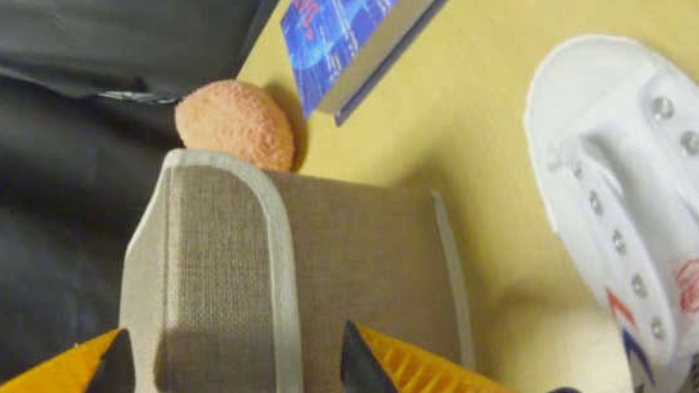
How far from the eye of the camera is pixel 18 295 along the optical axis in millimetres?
484

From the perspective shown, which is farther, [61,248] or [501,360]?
[61,248]

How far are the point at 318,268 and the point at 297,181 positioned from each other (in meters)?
0.048

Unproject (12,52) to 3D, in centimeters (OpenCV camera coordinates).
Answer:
(-60.3, -30.8, 54.0)

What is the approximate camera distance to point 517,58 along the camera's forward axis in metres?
0.214

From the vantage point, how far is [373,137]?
0.330 meters

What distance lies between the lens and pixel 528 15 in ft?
0.668

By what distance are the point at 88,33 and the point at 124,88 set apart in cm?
15.1

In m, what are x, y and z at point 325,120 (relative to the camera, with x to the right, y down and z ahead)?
(-0.021, -0.082, 0.392)

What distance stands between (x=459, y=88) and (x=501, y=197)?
84 mm

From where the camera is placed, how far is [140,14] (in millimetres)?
561

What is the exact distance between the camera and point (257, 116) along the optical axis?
16.86 inches

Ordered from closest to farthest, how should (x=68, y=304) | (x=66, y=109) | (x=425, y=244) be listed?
1. (x=425, y=244)
2. (x=68, y=304)
3. (x=66, y=109)

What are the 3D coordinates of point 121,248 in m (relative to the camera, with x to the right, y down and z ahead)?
(-0.367, 0.103, 0.608)

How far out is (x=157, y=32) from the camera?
1.963 ft

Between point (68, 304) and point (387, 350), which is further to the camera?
point (68, 304)

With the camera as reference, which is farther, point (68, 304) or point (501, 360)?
point (68, 304)

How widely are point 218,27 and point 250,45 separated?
0.222 feet

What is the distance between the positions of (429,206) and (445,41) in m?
0.126

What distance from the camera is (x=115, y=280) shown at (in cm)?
58.1

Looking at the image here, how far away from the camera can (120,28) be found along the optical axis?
573mm

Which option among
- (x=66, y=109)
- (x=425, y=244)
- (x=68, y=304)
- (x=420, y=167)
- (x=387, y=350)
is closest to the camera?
(x=387, y=350)

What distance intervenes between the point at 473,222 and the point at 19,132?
2.517ft
